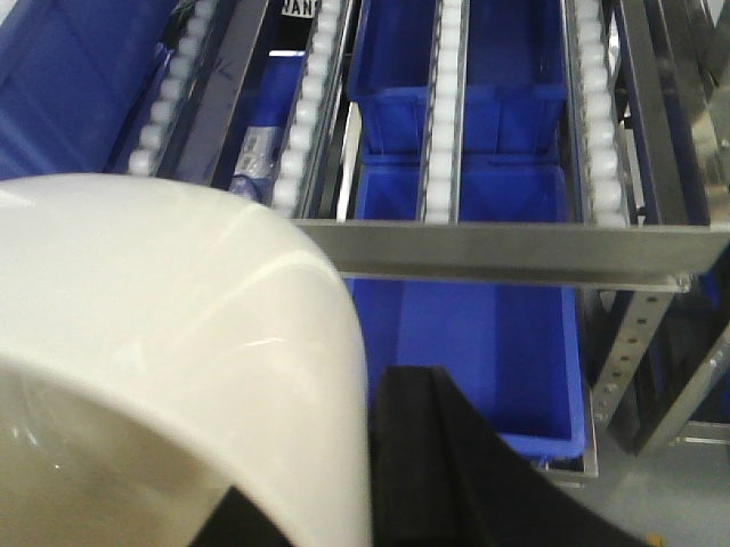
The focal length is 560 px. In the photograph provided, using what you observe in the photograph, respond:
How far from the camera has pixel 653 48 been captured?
0.60 metres

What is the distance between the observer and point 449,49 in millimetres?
619

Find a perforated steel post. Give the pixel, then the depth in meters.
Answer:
[640,343], 0.749 meters

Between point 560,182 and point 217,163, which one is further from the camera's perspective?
point 560,182

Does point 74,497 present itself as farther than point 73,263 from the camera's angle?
Yes

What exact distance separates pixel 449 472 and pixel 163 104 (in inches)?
23.12

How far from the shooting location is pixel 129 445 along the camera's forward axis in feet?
0.48

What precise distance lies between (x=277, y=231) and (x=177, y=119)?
51.4cm

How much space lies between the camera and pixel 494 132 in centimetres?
91.1

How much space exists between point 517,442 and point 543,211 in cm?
39.6

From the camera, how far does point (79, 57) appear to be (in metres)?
0.54

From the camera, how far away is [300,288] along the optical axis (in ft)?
0.32

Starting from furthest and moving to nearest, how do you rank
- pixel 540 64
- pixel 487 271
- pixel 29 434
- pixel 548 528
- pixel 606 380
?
1. pixel 540 64
2. pixel 606 380
3. pixel 487 271
4. pixel 29 434
5. pixel 548 528

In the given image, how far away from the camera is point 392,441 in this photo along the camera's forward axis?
0.09 metres

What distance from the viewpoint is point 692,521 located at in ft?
3.04

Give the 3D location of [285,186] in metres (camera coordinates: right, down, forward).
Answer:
(-0.077, -0.068, 0.552)

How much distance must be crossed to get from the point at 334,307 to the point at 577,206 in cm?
46.2

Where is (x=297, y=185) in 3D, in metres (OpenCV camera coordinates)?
(-0.066, -0.070, 0.555)

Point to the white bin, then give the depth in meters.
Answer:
(170,296), 0.080 meters
